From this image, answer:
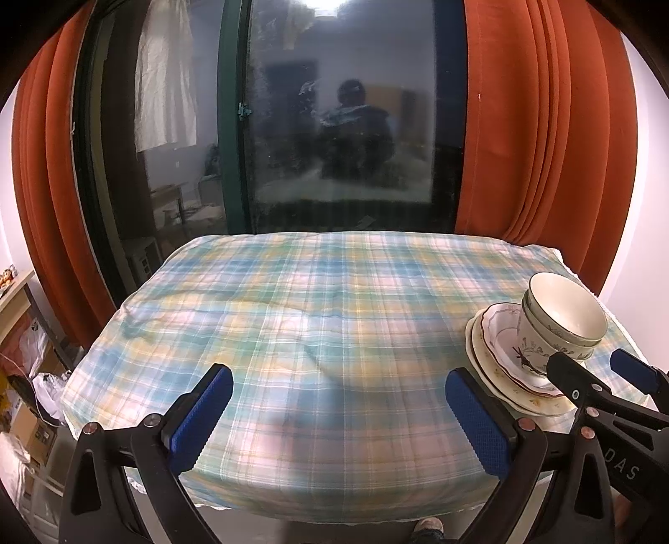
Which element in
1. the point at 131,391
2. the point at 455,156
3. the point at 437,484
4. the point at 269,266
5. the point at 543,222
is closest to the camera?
the point at 437,484

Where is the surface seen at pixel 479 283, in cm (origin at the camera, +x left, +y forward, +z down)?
(-30.1, 48.7, -1.9)

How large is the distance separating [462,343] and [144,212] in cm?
128.5

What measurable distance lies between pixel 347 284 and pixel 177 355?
1.015ft

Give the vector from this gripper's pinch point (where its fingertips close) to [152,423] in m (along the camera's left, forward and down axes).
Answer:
(0.062, -0.069, 0.009)

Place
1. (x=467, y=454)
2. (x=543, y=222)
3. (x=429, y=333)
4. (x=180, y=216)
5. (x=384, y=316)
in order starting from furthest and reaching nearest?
1. (x=180, y=216)
2. (x=543, y=222)
3. (x=384, y=316)
4. (x=429, y=333)
5. (x=467, y=454)

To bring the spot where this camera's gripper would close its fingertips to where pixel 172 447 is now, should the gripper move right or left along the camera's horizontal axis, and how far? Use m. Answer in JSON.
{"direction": "left", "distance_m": 0.050}

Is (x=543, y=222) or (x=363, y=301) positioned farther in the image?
(x=543, y=222)

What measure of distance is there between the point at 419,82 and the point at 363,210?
1.574 ft

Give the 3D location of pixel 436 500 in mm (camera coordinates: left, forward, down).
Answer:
(-99, 179, 208)

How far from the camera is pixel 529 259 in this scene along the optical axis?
602 mm

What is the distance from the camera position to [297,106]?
0.622 m

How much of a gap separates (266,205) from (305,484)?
2.640ft

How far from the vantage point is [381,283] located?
47.3cm

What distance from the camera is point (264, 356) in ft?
1.050

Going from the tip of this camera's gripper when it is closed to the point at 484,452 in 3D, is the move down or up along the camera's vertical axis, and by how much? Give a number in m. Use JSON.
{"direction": "down", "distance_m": 0.021}

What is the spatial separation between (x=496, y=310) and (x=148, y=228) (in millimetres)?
1340

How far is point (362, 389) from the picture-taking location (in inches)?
11.14

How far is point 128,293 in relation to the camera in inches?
40.23

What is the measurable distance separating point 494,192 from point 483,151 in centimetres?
12.1

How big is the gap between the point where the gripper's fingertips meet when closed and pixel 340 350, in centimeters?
20.8

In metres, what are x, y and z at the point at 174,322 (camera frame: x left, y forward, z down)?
(0.267, 0.361, 0.049)

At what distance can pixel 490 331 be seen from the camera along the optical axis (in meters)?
0.293

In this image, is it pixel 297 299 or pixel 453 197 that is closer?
pixel 297 299

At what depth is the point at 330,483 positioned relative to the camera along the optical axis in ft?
0.618

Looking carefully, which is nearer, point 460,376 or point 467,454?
point 460,376

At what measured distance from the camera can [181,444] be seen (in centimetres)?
6.0
